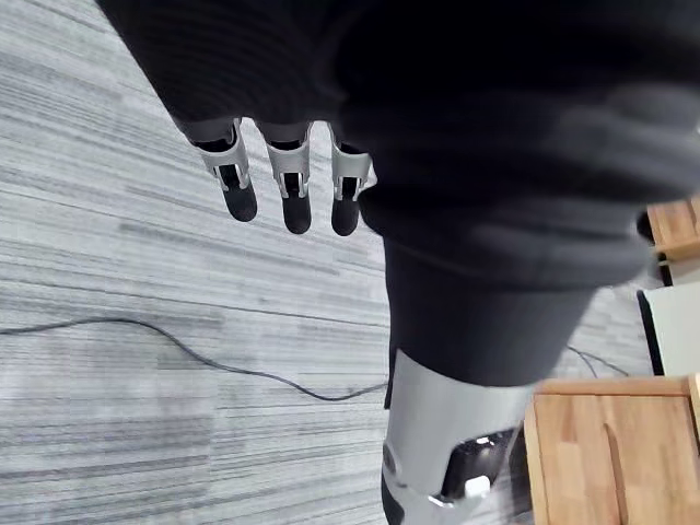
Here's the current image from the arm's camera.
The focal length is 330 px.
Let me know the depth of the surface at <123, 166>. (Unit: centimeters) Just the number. 53.6
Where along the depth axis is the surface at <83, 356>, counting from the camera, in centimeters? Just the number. 45.4
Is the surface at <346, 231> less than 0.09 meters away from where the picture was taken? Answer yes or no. no
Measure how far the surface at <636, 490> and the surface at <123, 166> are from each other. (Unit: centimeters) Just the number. 114.2
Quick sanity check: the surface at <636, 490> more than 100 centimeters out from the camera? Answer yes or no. no
